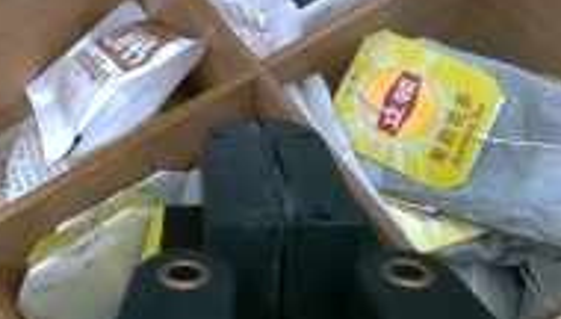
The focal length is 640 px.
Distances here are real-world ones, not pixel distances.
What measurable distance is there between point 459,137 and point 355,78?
2.5 cm

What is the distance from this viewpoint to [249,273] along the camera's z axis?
8.1cm

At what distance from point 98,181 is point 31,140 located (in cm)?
6.0

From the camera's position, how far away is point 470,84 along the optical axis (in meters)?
0.143

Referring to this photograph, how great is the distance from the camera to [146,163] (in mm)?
128

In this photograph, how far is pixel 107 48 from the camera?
16.7 cm

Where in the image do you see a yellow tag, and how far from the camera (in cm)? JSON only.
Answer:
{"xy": [420, 110], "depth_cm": 14.2}

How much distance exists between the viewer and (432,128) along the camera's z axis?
14.1 cm

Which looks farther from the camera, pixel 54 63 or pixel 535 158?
pixel 54 63

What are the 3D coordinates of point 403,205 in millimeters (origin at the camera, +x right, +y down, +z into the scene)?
(25, 9, 141)

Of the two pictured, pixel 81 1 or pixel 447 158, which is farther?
pixel 81 1

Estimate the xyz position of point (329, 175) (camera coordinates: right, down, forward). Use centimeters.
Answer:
(0.6, 0.2, 8.9)

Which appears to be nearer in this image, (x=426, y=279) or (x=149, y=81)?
(x=426, y=279)

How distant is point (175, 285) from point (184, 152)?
6.4 cm

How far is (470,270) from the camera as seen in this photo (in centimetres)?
14.8

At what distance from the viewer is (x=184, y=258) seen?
75mm

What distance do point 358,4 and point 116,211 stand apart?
0.231 ft

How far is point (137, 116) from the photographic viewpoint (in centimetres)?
15.1
